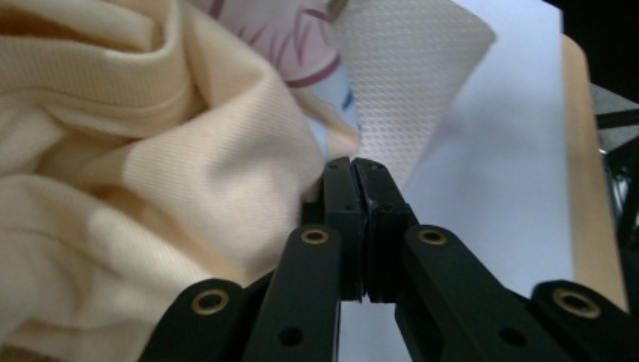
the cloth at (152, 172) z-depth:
8.7 centimetres
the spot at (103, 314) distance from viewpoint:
8.3 centimetres
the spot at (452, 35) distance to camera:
14.3 centimetres
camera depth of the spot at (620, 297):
16.9 centimetres
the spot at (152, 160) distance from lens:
8.7 centimetres
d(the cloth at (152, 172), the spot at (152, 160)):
0.3 centimetres
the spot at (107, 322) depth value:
8.3 centimetres
